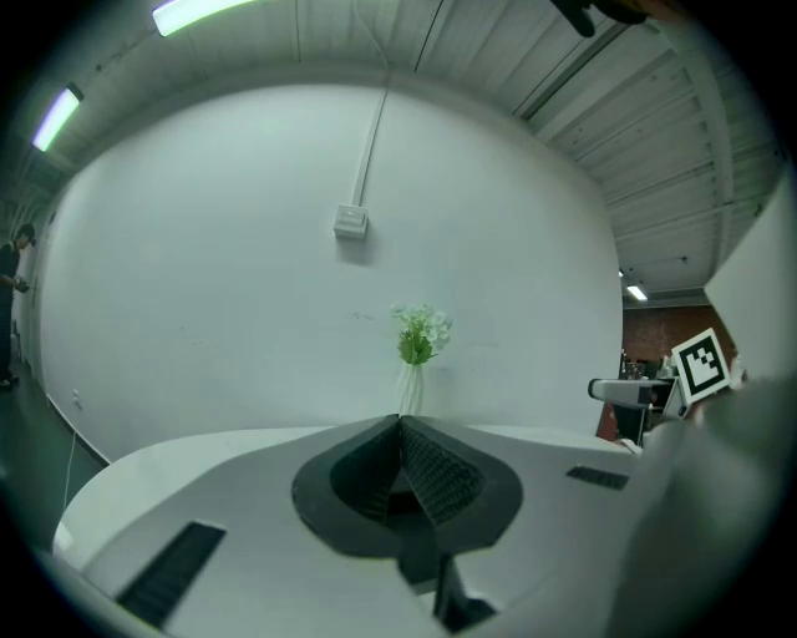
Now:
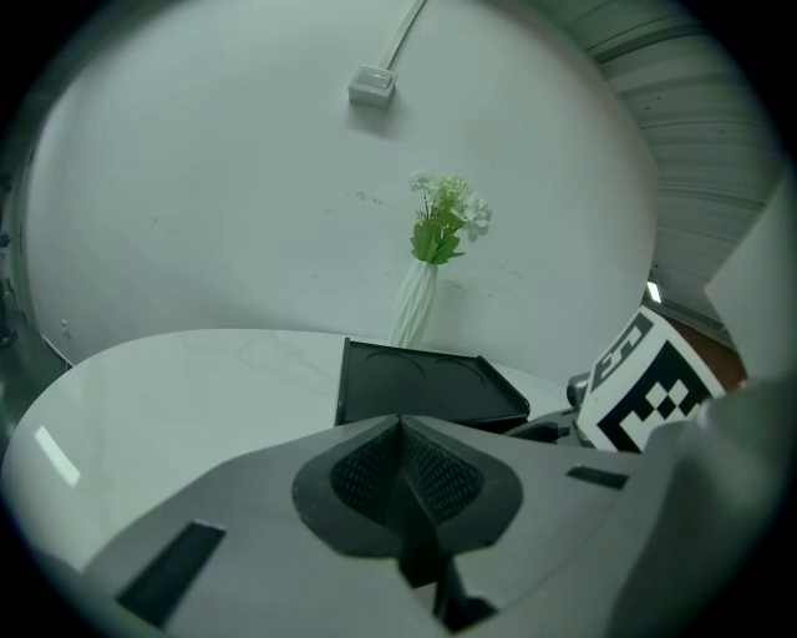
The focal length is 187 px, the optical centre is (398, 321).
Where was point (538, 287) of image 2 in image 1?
[513, 349]
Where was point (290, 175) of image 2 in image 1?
[300, 303]
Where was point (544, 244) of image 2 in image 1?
[509, 313]
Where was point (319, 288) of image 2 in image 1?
[332, 389]
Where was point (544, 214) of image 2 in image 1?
[503, 289]
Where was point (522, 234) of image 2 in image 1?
[487, 313]
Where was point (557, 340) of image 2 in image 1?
[546, 386]
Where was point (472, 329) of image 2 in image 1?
[463, 400]
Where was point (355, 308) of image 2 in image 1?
[363, 402]
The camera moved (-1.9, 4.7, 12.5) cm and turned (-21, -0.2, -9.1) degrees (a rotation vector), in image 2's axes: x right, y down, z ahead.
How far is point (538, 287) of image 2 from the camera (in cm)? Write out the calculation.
In image 1: (513, 349)
Lens distortion: too large to triangulate
Depth by eye: about 51.8 cm
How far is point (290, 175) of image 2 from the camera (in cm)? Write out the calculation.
In image 1: (300, 303)
Lens distortion: too large to triangulate
Depth by eye: about 30.7 cm
